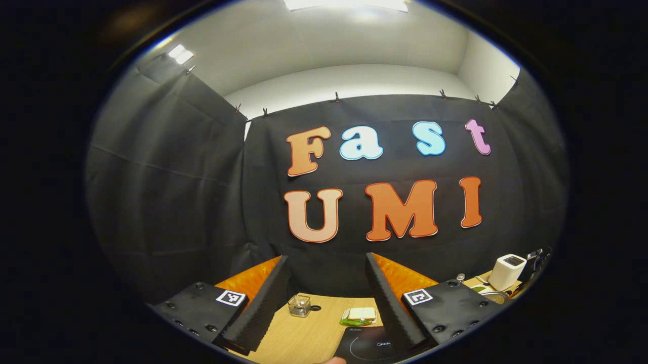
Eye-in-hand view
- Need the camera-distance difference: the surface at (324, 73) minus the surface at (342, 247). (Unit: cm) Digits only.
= 93.1
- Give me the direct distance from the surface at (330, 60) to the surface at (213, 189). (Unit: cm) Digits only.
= 228.8
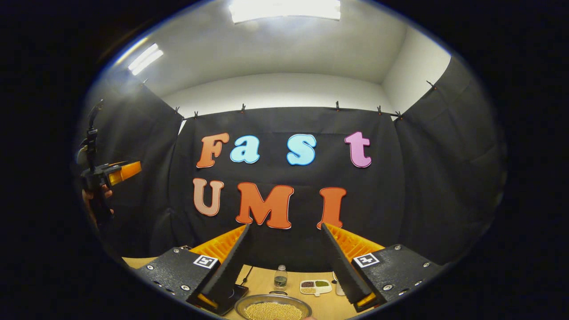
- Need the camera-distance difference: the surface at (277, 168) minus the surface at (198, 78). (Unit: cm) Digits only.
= -97.4
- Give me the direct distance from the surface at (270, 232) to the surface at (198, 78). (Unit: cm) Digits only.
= 300.6
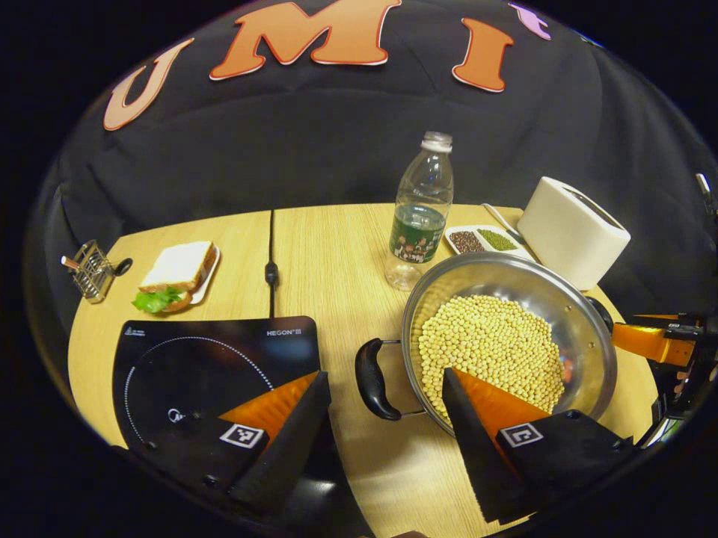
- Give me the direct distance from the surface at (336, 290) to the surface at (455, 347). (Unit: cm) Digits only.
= 17.4
